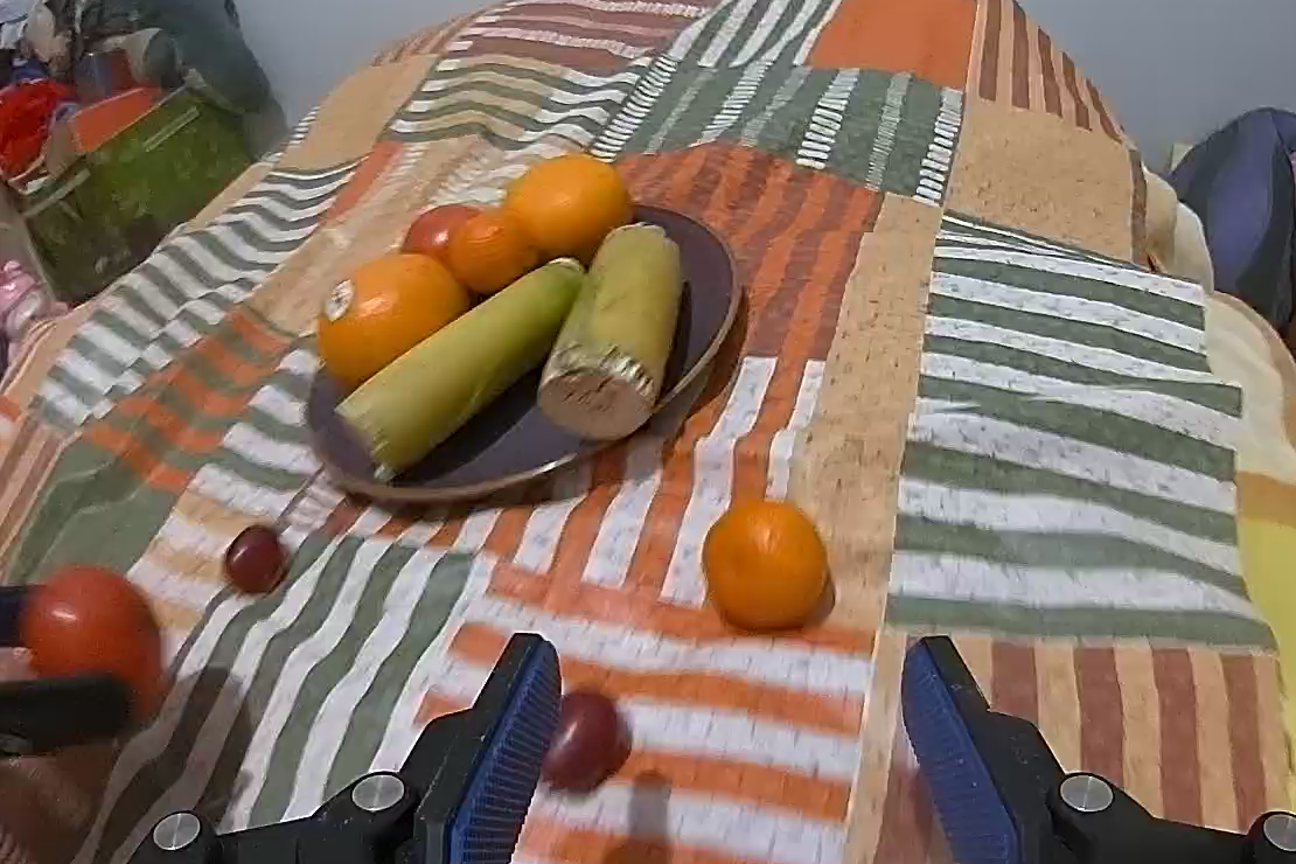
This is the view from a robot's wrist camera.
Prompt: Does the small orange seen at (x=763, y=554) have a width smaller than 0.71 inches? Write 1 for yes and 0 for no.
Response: 0

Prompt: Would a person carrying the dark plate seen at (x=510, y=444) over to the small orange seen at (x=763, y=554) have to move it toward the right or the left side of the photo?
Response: right

